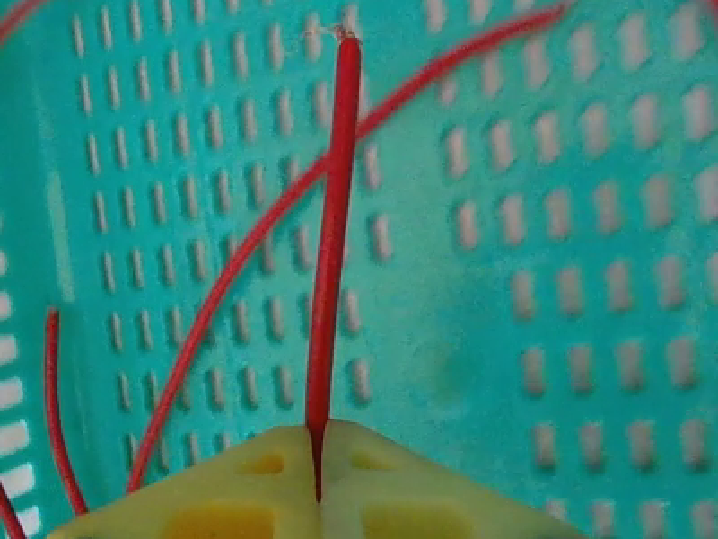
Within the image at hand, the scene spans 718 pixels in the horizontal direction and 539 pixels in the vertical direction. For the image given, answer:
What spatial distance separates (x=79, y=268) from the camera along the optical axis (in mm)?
175

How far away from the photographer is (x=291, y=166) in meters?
0.157

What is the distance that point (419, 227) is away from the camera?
5.84 inches

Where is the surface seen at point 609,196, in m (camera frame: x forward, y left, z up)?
(0.136, -0.047, 0.014)

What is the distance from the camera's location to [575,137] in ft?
0.449

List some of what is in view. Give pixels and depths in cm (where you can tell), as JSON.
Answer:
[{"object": "thin red wire", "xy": [331, 265]}, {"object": "perforated teal plastic basket", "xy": [600, 318], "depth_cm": 14.0}]

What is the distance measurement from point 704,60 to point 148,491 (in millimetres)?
117

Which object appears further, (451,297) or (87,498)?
(87,498)

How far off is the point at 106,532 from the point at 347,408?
0.095m

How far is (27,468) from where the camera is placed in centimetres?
16.9

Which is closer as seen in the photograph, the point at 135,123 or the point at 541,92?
the point at 541,92

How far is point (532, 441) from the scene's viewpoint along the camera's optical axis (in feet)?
0.481

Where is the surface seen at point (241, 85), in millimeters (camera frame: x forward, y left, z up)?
(157, 27, 42)

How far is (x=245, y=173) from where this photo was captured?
159mm

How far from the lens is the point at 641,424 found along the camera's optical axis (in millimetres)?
140

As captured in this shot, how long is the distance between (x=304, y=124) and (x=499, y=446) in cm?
7.9

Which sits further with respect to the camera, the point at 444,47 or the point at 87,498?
the point at 87,498

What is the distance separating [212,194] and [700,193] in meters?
0.101
